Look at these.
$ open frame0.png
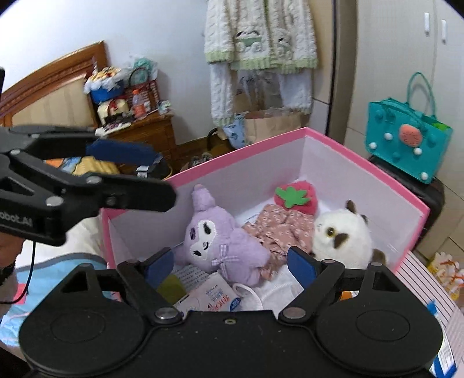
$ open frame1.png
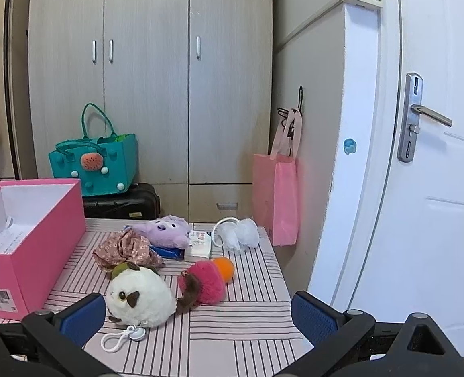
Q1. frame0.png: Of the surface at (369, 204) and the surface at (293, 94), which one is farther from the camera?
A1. the surface at (293, 94)

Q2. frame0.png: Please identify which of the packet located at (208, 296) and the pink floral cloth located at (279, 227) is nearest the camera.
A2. the packet

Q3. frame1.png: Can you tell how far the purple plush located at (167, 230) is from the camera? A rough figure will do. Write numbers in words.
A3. four hundred eighty-six millimetres

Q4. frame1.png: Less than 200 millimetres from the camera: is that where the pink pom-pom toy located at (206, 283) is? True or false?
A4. false

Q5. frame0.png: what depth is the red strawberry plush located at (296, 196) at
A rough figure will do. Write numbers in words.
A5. two hundred ninety-two millimetres

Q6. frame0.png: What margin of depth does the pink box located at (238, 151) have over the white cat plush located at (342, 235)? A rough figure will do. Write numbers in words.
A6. forty-three millimetres

